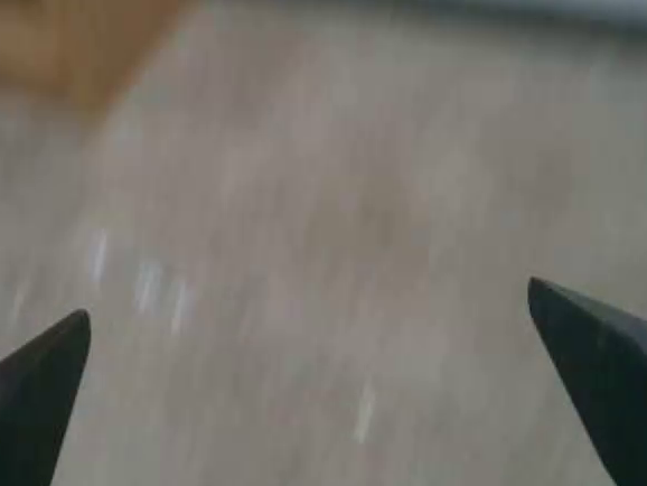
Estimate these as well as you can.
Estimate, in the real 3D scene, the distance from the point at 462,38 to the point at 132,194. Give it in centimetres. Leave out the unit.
45.5
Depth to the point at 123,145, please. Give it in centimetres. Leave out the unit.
63.1
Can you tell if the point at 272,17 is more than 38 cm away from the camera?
Yes
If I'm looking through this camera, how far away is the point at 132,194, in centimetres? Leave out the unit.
58.5
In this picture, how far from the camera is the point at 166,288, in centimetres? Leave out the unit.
51.2
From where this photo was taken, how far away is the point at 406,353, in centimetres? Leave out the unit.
47.6
